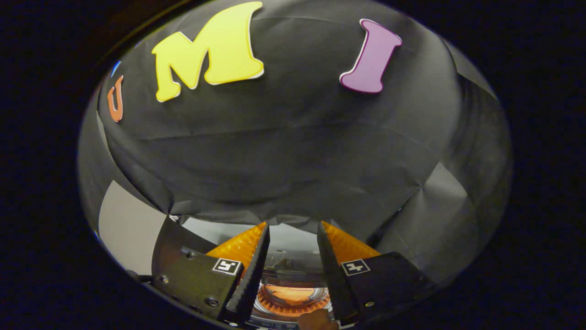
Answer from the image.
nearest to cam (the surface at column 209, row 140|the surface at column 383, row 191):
surface at column 209, row 140
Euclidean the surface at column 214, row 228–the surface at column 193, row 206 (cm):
28.3
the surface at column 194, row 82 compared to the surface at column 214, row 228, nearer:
surface at column 194, row 82
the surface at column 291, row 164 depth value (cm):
55.7
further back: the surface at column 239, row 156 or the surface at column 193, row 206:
surface at column 193, row 206
